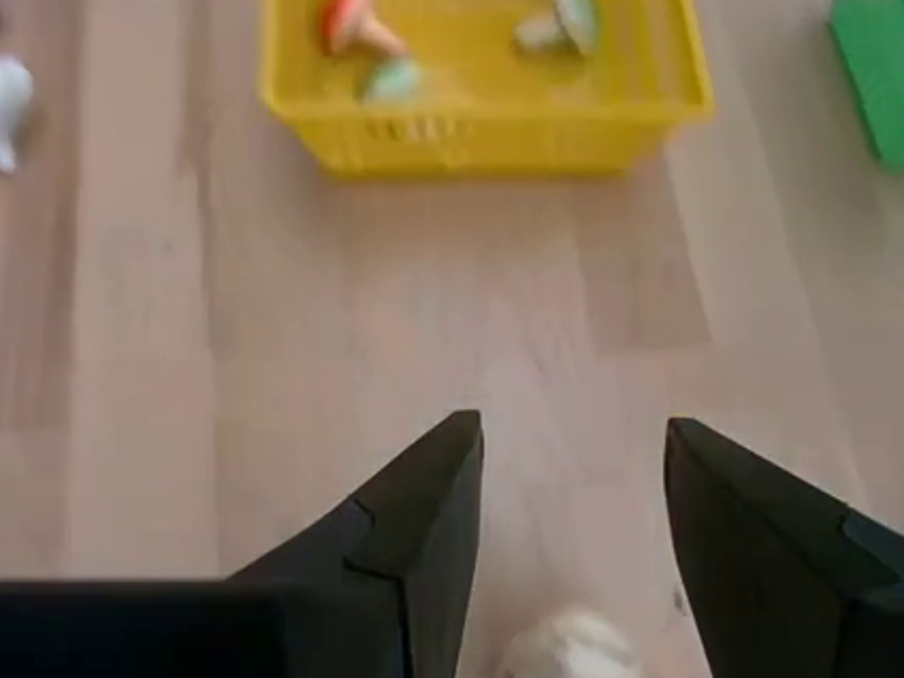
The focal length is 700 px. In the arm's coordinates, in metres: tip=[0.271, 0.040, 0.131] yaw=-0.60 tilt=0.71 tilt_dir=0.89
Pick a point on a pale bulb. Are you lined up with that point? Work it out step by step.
Pale bulb: at (572, 657)
Spot straight below the gripper: (515, 514)
Gap right in the image ~ 0.014 m
Gap up in the image ~ -0.043 m
Image right, in the arm's axes = (cos(yaw), sin(yaw)) = (cos(-0.60), sin(-0.60)) = (0.825, -0.565)
Image up, in the arm's axes = (-sin(yaw), cos(yaw)) = (0.565, 0.825)
Move = gap right * image right + gap up * image up = 0.014 * (0.825, -0.565) + (-0.043) * (0.565, 0.825) = (-0.013, -0.043) m
New position = tip + move = (0.271, 0.040) + (-0.013, -0.043) = (0.258, -0.003) m
Distance to move = sqrt((-0.013)**2 + (-0.043)**2) = 0.045 m
Lined up (within 0.02 m)? 0.045 >= 0.02, so no
